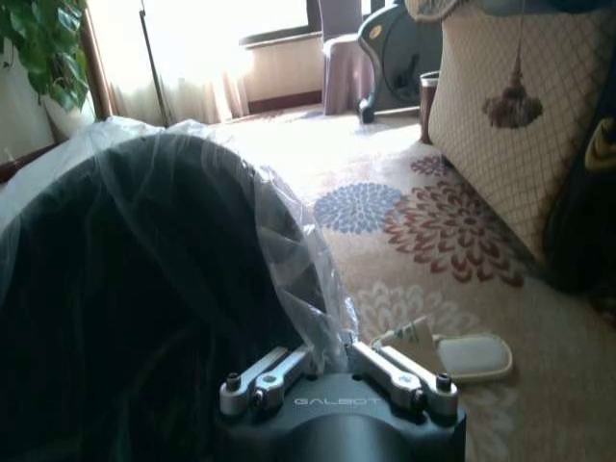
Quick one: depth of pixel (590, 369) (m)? approximately 0.582 m
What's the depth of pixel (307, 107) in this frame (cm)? approximately 294.4 cm
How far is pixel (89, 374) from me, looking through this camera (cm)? approximately 20.9 cm
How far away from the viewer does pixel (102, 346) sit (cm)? approximately 21.2 cm
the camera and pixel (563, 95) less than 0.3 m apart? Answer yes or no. no
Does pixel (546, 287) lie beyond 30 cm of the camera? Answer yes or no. yes
